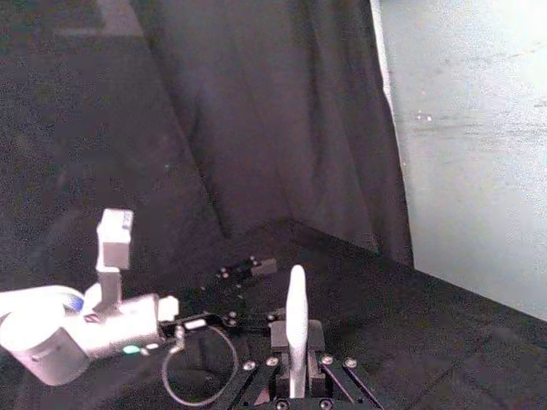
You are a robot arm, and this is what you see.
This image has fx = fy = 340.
### Note to self: check how much farther the spot at pixel [376, 151] is from the camera than the point at pixel [295, 314].
0.713m

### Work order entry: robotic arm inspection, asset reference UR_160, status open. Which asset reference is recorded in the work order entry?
UR_160

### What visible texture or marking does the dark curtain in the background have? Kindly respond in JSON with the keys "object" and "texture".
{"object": "dark curtain", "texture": "vertical folds"}

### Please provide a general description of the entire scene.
A white and silver robotic arm extends from the left over a surface covered in black cloth, with a dark curtain behind it and a pale grey panel on the right. A black gripper mechanism with a pale, upright finger-like piece appears at the bottom centre. A small dark object with a grey end lies farther back on the cloth.

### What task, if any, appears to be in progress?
No clear task; robotic equipment over a black-covered surface.

